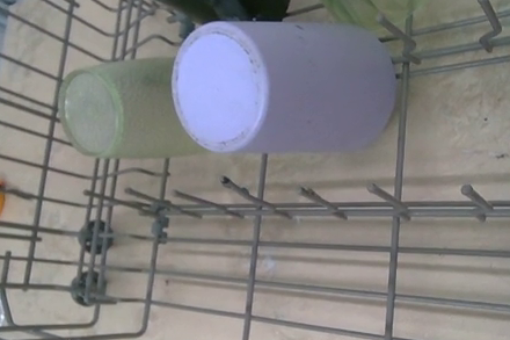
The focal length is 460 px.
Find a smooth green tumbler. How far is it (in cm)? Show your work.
Position in the image: (116, 107)
Opposite edges: (122, 62), (135, 158)
Apparent size = √((135 − 122)² + (158 − 62)²) = 97 px
Actual size ≈ 6.2 cm
Distance from the camera = focal length × actual size ÷ apparent size = 460 × 6.2 ÷ 97 = 29.4 cm
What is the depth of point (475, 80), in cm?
31.0
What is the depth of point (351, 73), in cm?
25.1
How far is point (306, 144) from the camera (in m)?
0.249
